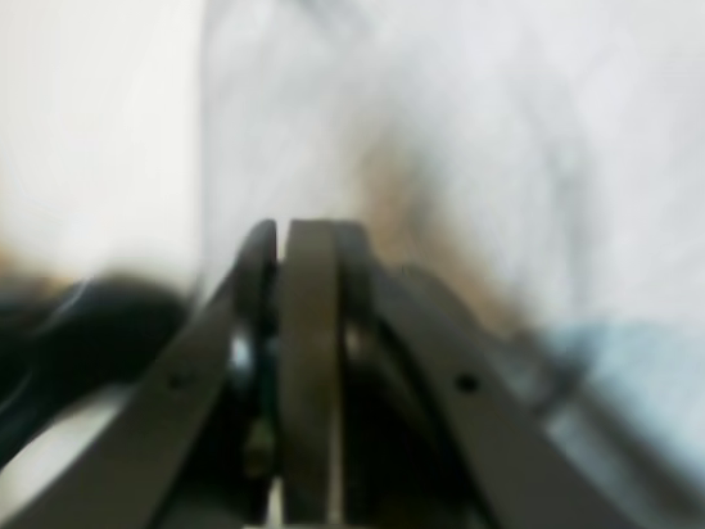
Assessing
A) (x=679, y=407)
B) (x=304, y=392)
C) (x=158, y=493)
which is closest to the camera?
(x=158, y=493)

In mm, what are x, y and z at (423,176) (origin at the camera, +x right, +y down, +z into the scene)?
(19, -24, 200)

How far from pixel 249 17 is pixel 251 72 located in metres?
0.016

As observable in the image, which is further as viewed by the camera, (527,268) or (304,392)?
(527,268)

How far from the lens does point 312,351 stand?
0.092 metres

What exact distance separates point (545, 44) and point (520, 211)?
4.1 centimetres

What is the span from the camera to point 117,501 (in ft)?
0.209

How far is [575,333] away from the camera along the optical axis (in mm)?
183

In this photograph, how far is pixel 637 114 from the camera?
0.566 ft

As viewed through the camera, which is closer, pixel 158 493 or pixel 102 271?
pixel 158 493

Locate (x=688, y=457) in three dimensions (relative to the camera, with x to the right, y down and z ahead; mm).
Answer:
(82, 48, 172)

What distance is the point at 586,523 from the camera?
0.063 m

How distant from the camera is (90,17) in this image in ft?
0.844

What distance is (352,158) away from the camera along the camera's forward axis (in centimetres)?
21.0

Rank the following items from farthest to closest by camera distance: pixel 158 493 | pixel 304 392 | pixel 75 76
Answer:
pixel 75 76
pixel 304 392
pixel 158 493

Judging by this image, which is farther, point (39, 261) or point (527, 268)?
point (39, 261)

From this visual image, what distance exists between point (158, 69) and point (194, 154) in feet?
0.105

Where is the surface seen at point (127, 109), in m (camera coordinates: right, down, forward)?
(-0.080, -0.054, 0.252)

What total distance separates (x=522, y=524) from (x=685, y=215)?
0.129 m

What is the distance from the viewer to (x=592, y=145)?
17.8 cm

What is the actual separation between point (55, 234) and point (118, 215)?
0.037 meters

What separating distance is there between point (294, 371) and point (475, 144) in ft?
0.386

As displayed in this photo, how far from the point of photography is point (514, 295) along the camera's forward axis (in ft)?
0.624
